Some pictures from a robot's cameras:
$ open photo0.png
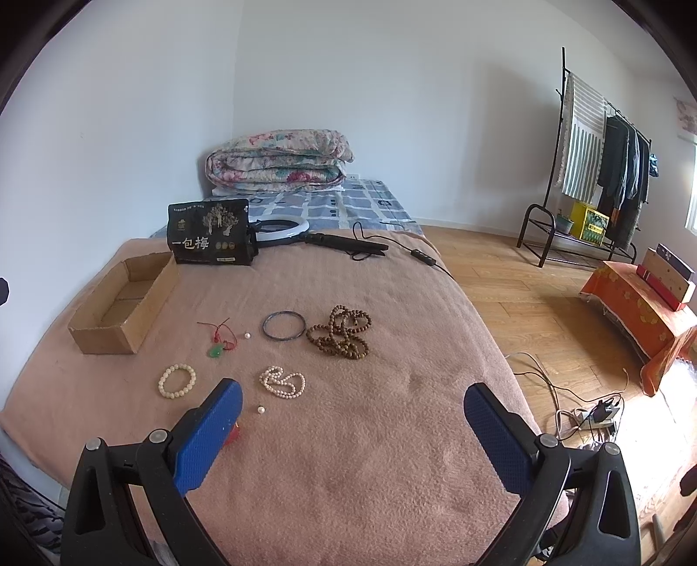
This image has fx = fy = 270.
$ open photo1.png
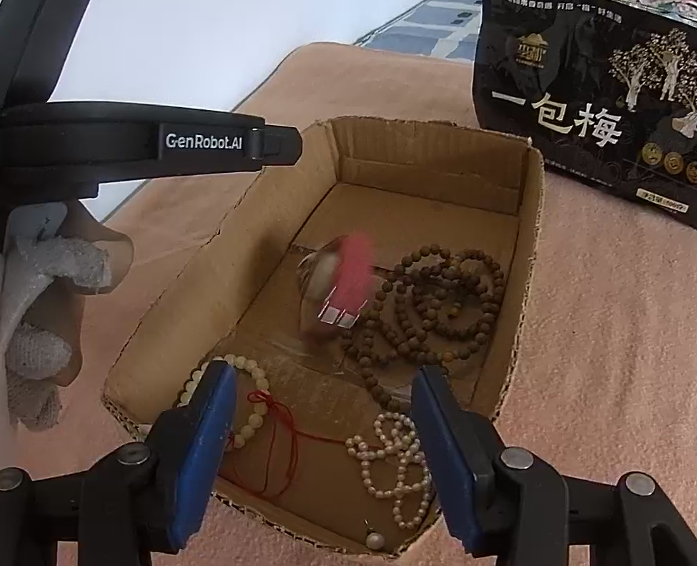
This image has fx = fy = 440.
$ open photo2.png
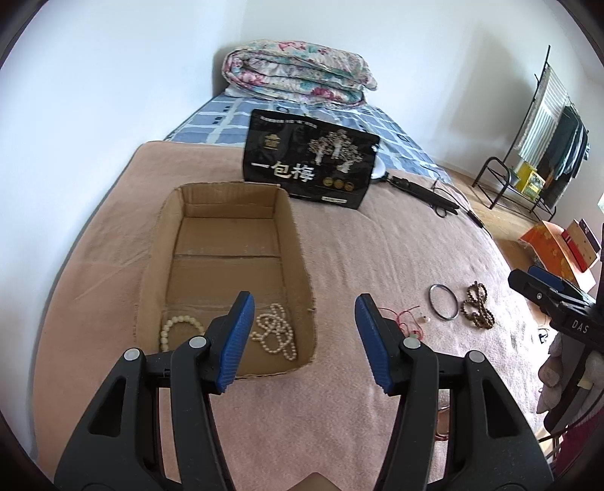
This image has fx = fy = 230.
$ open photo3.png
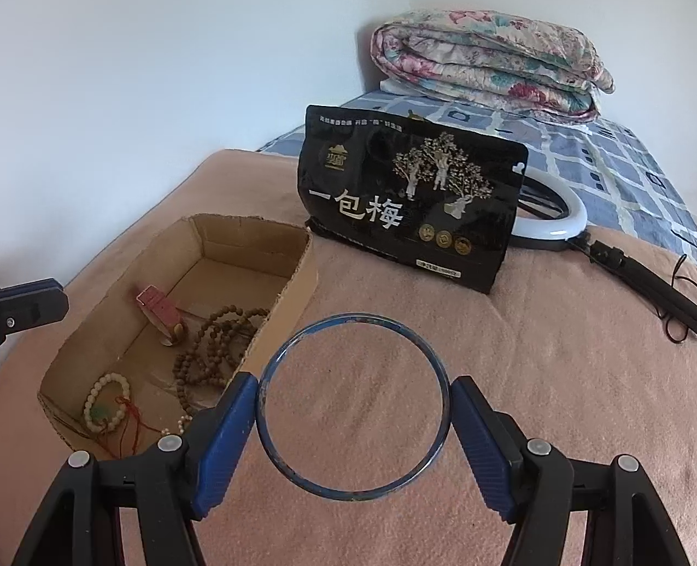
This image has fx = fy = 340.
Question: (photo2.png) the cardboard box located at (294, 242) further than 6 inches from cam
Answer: Yes.

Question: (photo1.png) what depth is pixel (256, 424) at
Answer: 8.9 inches.

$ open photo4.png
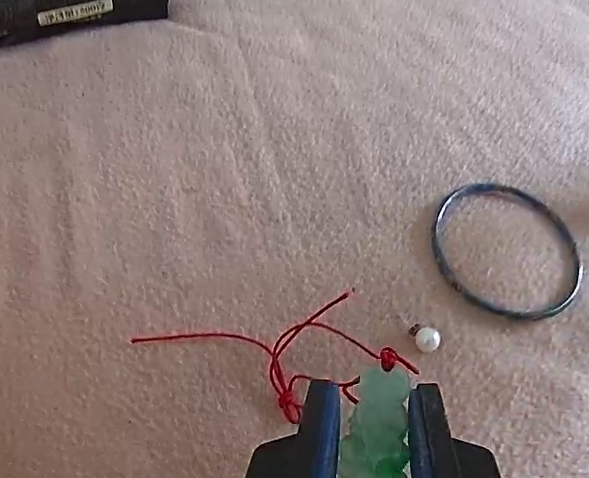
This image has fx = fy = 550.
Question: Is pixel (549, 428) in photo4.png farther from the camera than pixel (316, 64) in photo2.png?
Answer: No.

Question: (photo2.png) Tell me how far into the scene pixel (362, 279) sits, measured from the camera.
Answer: 13.1 inches.

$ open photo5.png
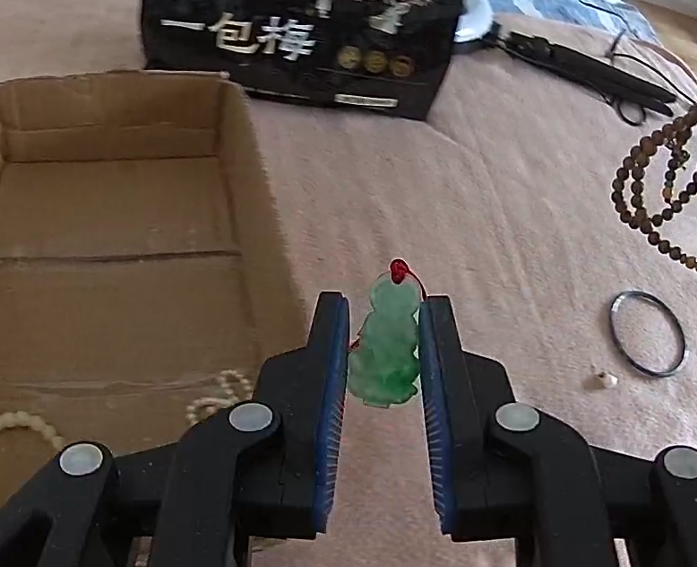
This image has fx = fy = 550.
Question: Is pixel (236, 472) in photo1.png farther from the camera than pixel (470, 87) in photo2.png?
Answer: No.

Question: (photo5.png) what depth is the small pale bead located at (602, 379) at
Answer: 12.6 inches.

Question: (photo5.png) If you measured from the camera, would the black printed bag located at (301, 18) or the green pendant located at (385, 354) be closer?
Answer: The green pendant.

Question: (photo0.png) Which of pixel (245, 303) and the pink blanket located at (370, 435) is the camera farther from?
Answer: Pixel (245, 303).

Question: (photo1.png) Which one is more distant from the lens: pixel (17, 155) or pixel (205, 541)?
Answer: Pixel (205, 541).

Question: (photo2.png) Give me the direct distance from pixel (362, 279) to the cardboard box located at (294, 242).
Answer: 4.8 inches.

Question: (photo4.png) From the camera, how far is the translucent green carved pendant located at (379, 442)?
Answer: 4.4 inches.

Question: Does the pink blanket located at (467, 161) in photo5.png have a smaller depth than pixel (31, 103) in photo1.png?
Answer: No.

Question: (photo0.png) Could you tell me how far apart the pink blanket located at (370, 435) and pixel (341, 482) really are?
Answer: 2.6 inches.

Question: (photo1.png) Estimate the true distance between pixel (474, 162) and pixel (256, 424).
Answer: 8.8 inches.

